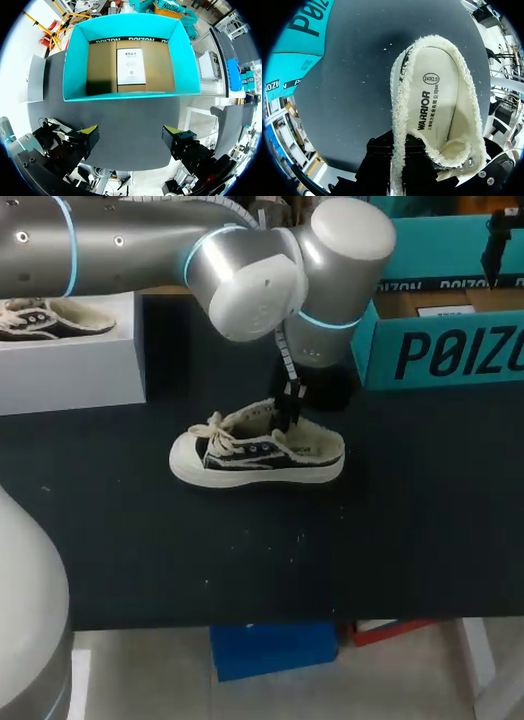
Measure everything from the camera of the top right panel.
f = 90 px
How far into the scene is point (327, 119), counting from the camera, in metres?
0.155 m
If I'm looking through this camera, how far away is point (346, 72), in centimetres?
13.0 cm
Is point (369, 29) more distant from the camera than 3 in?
Yes
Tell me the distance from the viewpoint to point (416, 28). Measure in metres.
0.110 m
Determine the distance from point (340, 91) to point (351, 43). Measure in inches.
3.7 in
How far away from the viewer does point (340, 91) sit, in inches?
5.5 in
